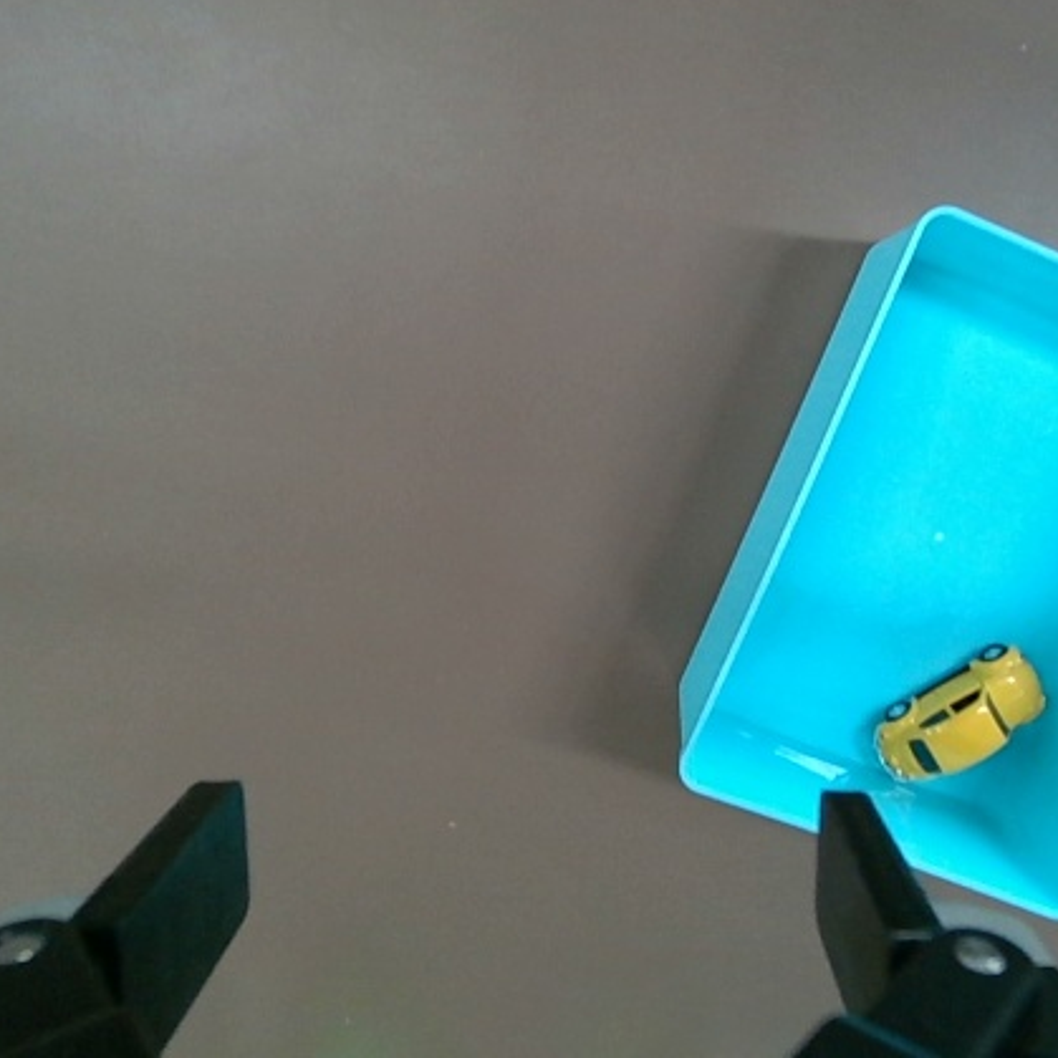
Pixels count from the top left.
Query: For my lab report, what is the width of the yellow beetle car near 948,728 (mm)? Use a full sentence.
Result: Edge to edge, the yellow beetle car near 948,728 spans 47 mm.
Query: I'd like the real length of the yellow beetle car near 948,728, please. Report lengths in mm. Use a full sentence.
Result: End to end, the yellow beetle car near 948,728 spans about 107 mm.
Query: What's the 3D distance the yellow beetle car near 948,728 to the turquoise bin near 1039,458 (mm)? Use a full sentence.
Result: Measured point to point, the yellow beetle car near 948,728 and the turquoise bin near 1039,458 are 170 mm apart.
